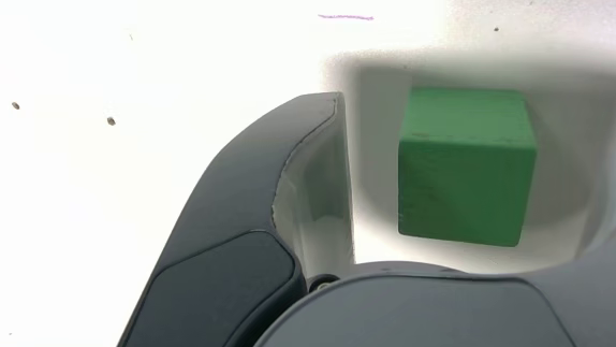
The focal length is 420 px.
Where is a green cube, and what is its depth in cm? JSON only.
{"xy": [468, 145], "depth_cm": 12.5}
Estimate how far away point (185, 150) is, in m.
0.21
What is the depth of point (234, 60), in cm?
17.4
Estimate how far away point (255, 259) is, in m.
0.07
